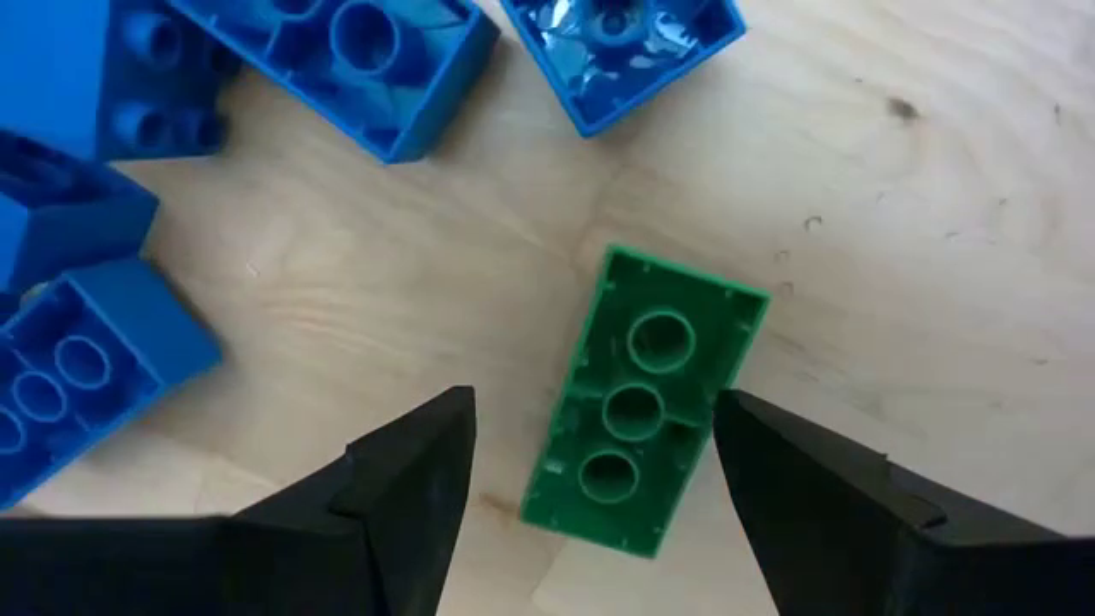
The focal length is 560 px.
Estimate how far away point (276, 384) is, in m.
0.14
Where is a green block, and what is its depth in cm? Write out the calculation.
Position in the image: (674, 319)
Edges: (567, 380), (710, 428)
Apparent span = sqrt((710 - 567)^2 + (428 - 380)^2) = 151 px
Actual span ≈ 3.0 cm
Distance from the camera = focal length * actual span / apparent span = 560 * 3.0 / 151 = 11.1 cm
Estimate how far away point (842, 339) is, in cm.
12.5
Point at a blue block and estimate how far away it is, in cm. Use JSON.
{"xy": [613, 48], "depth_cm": 9.5}
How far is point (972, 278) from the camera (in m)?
0.12
